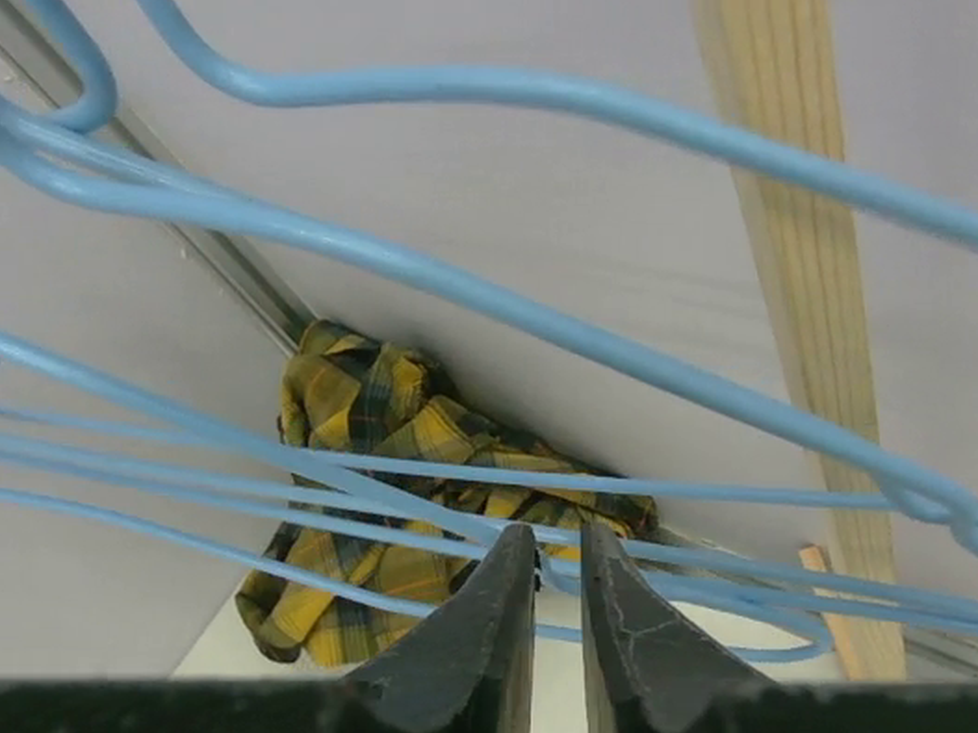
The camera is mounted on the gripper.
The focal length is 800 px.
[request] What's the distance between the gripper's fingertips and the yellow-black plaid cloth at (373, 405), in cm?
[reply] 39.7 centimetres
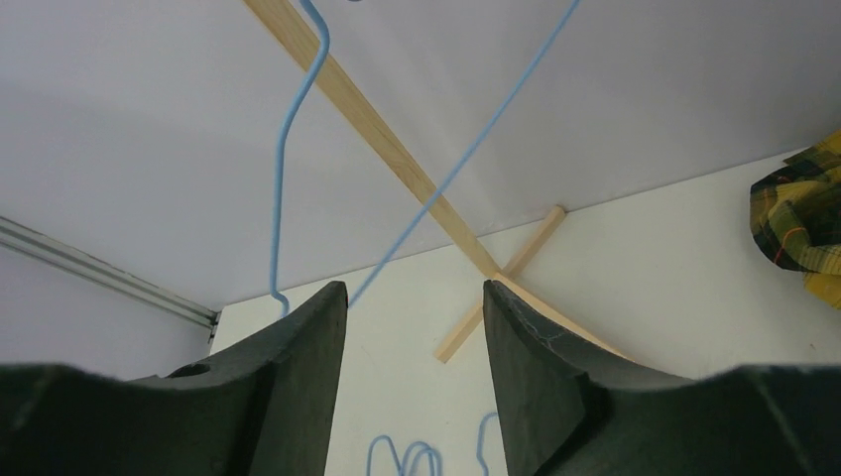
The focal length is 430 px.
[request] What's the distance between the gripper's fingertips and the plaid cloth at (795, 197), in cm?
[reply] 43.9 centimetres
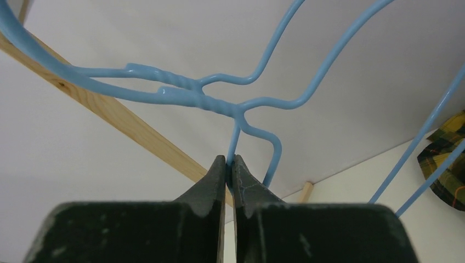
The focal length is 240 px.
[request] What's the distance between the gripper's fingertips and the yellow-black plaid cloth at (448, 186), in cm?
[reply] 40.2 centimetres
